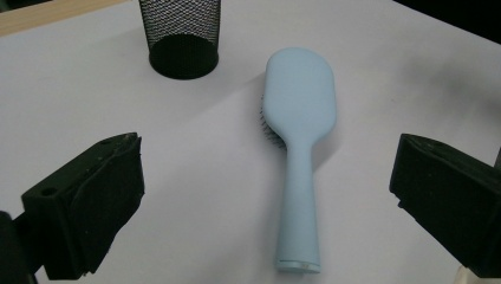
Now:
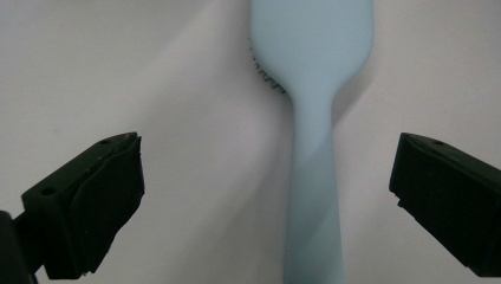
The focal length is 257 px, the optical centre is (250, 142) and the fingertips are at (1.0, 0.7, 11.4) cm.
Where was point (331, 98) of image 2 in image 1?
[311, 146]
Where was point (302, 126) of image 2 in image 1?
[292, 159]
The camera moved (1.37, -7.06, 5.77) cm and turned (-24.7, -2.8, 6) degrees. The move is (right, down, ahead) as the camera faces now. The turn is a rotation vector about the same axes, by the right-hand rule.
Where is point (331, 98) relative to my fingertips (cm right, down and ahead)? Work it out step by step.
Same point in image 1: (311, 146)
Lens distortion: small
Without the rotation = (311, 146) rotated by (24.7, 2.8, -6) degrees = (325, 20)
Disparity in y = 20 - 98 = -78 px
Pixels from centre = 20 - 142 = -122 px
Depth = (focal length · move down - pixels from centre · move ahead) / disparity = (257 · (-7.06) - (-122) · 5.77) / (-78) = (-1814.42 - (-703.94)) / (-78) = -1110.48 / (-78) = 14.2 cm
Right of the camera = (x - centre x) · depth / focal length = (331 - 250) · 14.2 / 257 = 4.5 cm
Down from the camera = (y - centre y) · depth / focal length = (98 - 142) · 14.2 / 257 = -2.4 cm
Offset = (right, down, depth) - fingertips = (4.5, -2.4, 14.2) - (1.0, 0.7, 11.4) = (3.5, -3.1, 2.8) cm
Between the fingers? no
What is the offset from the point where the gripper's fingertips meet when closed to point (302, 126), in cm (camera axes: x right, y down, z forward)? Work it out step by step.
Same point in image 1: (292, 159)
Lens distortion: small
Without the rotation = (292, 159) rotated by (24.7, 2.8, -6) degrees = (304, 38)
Disparity in y = 38 - 126 = -88 px
Pixels from centre = 38 - 142 = -104 px
Depth = (focal length · move down - pixels from centre · move ahead) / disparity = (257 · (-7.06) - (-104) · 5.77) / (-88) = (-1814.42 - (-600.08)) / (-88) = -1214.34 / (-88) = 13.8 cm
Right of the camera = (x - centre x) · depth / focal length = (302 - 250) · 13.8 / 257 = 2.8 cm
Down from the camera = (y - centre y) · depth / focal length = (126 - 142) · 13.8 / 257 = -0.9 cm
Offset = (right, down, depth) - fingertips = (2.8, -0.9, 13.8) - (1.0, 0.7, 11.4) = (1.8, -1.6, 2.4) cm
Between the fingers? no
